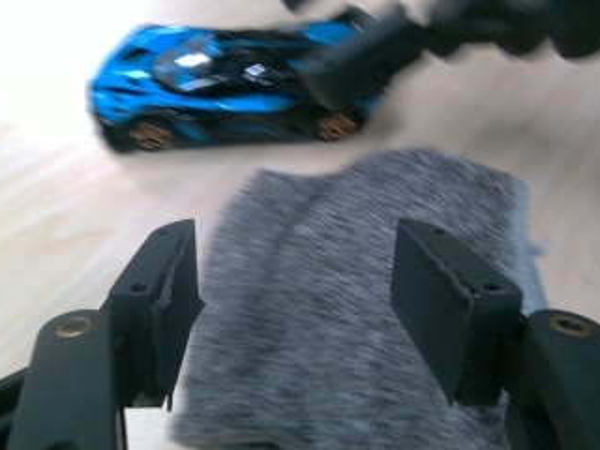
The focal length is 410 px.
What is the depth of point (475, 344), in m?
0.066
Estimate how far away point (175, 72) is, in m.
0.197
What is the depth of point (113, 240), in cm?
17.7
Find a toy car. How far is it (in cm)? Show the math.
Location: (194, 87)
Edges: (229, 30), (238, 142)
Apparent size = √((238 − 229)² + (142 − 30)²) = 112 px
Actual size ≈ 5.5 cm
Depth = focal length × actual size / apparent size = 410 × 5.5 / 112 = 20.1 cm
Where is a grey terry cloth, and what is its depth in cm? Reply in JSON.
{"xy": [308, 375], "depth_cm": 11.7}
